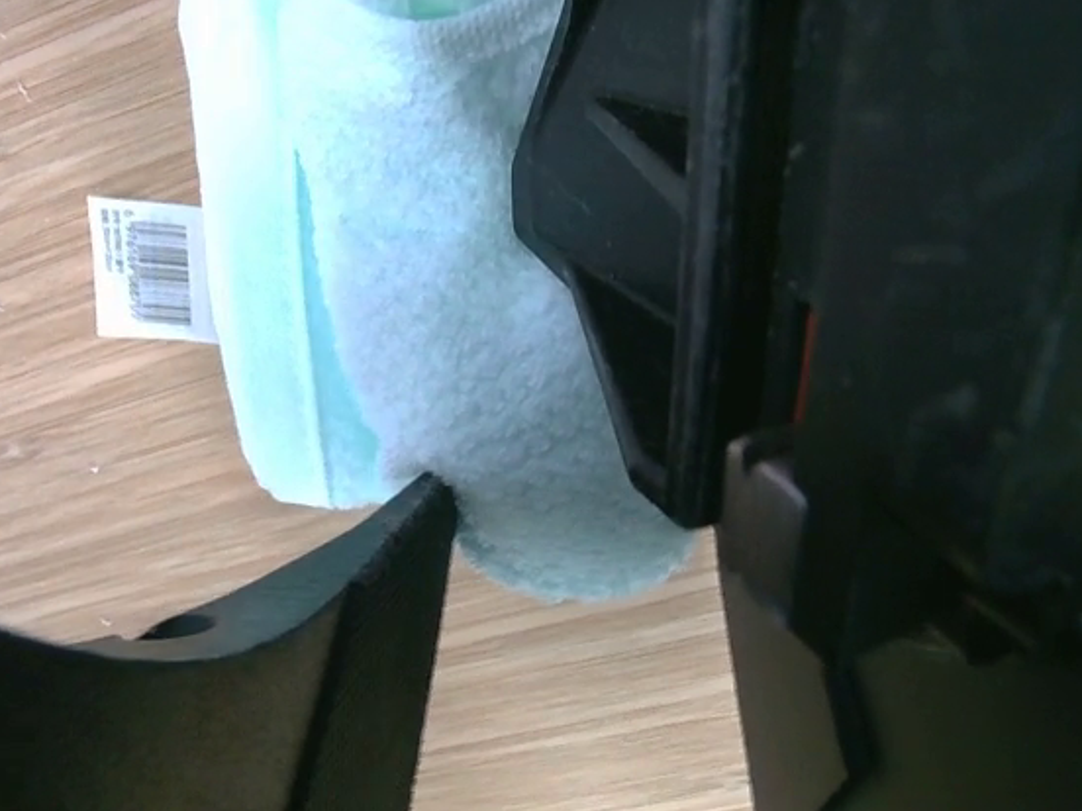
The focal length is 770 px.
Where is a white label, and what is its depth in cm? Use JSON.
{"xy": [146, 243], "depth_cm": 16.7}
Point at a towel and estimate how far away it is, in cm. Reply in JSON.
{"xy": [434, 357], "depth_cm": 13.3}
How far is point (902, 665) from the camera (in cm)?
6.2
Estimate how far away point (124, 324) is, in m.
0.17
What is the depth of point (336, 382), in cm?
14.3
